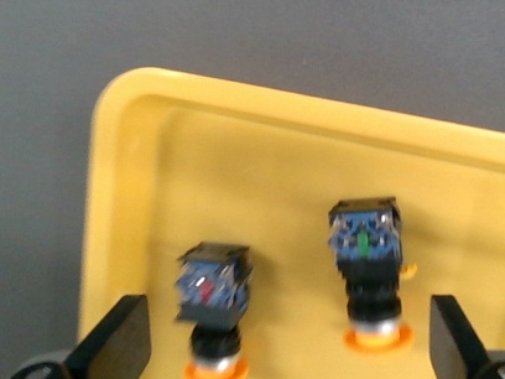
Question: where's the tray seen at (345, 110) from the tool tip, lateral vertical and depth
Round it. Spell it out.
Answer: three centimetres right, seven centimetres up and eight centimetres forward

